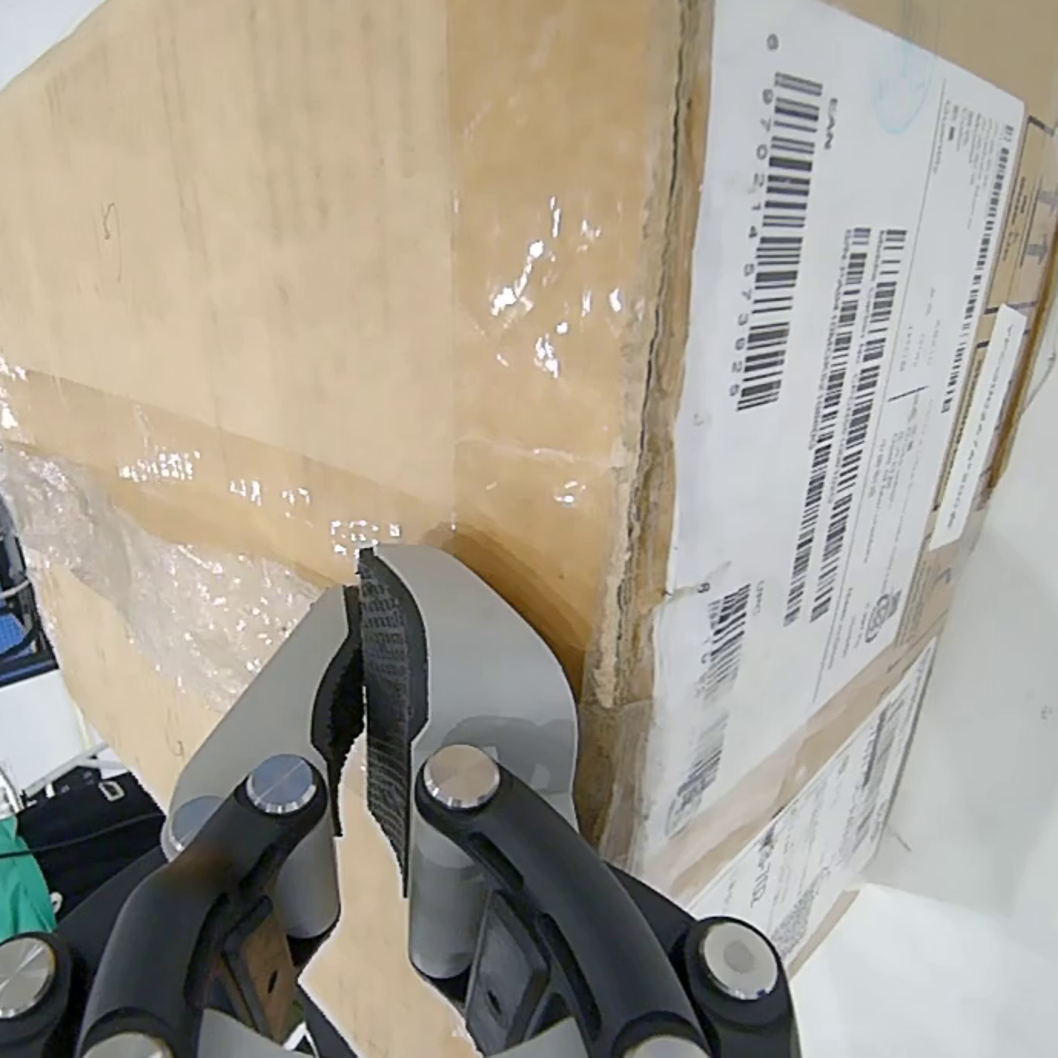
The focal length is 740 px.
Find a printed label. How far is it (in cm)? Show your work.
Pixel: (1005, 350)
Opposite edges: (945, 544), (1017, 309)
Apparent size = √((1017 − 945)² + (544 − 309)²) = 246 px
Real size ≈ 5.2 cm
Depth = focal length × real size / apparent size = 740 × 5.2 / 246 = 15.6 cm
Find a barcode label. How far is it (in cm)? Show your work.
Pixel: (793, 102)
Opposite edges: (763, 405), (795, 73)
Apparent size = √((795 − 763)² + (405 − 73)²) = 334 px
Real size ≈ 3.5 cm
Depth = focal length × real size / apparent size = 740 × 3.5 / 334 = 7.8 cm
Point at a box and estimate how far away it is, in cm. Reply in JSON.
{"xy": [575, 192], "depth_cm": 7.4}
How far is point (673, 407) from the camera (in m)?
0.079
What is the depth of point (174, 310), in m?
0.149
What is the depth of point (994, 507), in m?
0.182
